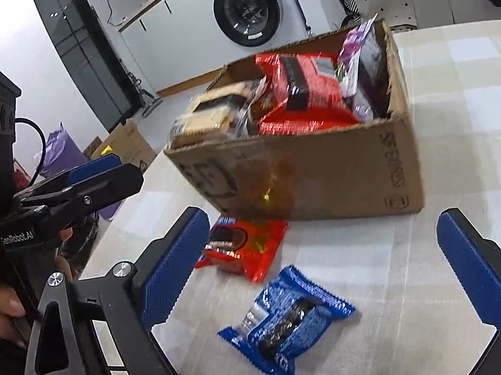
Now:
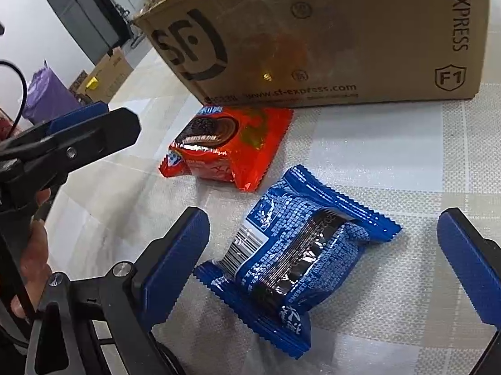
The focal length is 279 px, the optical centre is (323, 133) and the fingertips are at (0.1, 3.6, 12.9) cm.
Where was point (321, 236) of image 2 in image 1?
[301, 313]
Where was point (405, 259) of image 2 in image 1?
[358, 328]
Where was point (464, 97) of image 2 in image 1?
[412, 211]
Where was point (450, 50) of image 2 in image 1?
[392, 186]
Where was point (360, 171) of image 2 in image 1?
[331, 270]
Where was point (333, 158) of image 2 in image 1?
[313, 261]
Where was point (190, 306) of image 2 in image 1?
[217, 353]
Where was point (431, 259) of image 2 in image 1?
[376, 329]
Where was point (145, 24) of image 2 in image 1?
[173, 157]
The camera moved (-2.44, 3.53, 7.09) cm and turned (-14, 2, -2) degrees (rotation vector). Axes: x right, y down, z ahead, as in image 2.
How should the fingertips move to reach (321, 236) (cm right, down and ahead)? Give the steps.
In image 1: (301, 313)
Lens distortion: too large to triangulate
Estimated depth ≈ 11.7 cm
Right of the camera ≈ -0.1 cm
Down from the camera ≈ 4.5 cm
Offset = (right, down, depth) − fingertips = (-0.1, 4.5, 11.7) − (0.1, 3.6, 12.9) = (-0.2, 0.9, -1.2) cm
Would closing now pinch that exact spot? yes
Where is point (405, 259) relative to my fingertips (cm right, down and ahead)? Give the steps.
In image 1: (358, 328)
Lens distortion: noticeable, but triangulation still works here
Without the rotation = (358, 328) rotated by (14, -2, 2) degrees = (340, 240)
Disparity in x = 340 − 405 = -65 px
Pixels from centre = 340 − 323 = 17 px
Depth = (focal length × move right − pixels from centre × move ahead) / disparity = (279 × (-2.44) − 17 × 7.09) / (-65) = (-680.76 − 120.53) / (-65) = -801.29 / (-65) = 12.3 cm
Right of the camera ≈ 4.1 cm
Down from the camera ≈ 6.2 cm
Offset = (right, down, depth) − fingertips = (4.1, 6.2, 12.3) − (0.1, 3.6, 12.9) = (4.0, 2.6, -0.6) cm
Would closing now pinch that exact spot? no
